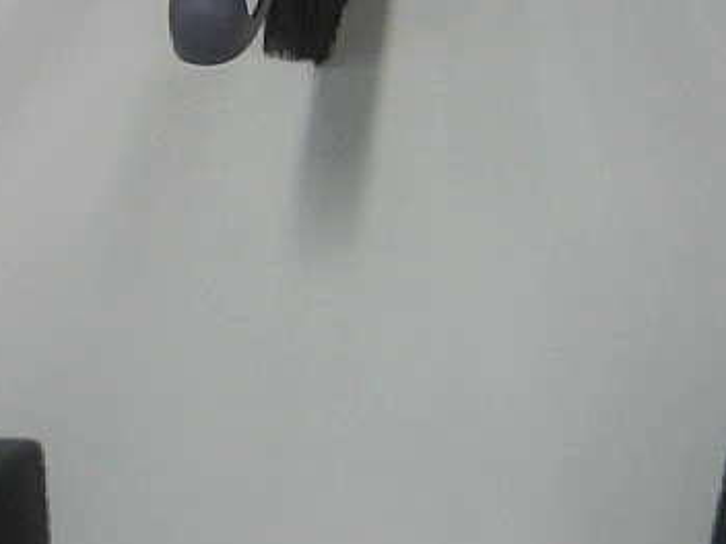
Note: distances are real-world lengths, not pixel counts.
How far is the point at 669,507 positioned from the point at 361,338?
0.13 m

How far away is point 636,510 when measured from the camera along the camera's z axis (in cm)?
36.4

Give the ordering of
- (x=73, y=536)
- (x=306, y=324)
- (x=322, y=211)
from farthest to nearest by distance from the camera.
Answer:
(x=322, y=211)
(x=306, y=324)
(x=73, y=536)

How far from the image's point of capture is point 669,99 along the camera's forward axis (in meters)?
0.49

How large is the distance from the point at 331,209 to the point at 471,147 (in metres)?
0.07

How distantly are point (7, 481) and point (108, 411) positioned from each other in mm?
285

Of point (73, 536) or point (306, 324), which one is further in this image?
point (306, 324)

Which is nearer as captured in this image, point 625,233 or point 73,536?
point 73,536

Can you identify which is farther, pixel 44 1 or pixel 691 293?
pixel 44 1

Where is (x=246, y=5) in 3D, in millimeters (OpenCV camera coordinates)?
(-37, -85, 327)

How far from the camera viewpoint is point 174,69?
496 millimetres

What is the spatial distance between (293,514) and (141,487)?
5.5cm

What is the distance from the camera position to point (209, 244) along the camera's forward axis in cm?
43.2

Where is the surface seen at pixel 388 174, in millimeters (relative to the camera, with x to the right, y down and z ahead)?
(12, -44, 458)

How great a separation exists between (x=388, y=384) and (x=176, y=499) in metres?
0.09

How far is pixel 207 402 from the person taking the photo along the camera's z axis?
387 mm

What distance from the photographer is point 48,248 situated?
0.43 meters

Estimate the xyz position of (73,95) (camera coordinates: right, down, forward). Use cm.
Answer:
(-13.5, -8.2, 48.3)

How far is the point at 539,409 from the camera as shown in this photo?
38.7 centimetres

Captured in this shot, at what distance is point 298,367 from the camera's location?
396mm

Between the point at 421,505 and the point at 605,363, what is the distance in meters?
0.09

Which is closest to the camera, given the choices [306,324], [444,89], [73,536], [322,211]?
[73,536]

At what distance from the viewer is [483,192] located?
1.483 ft
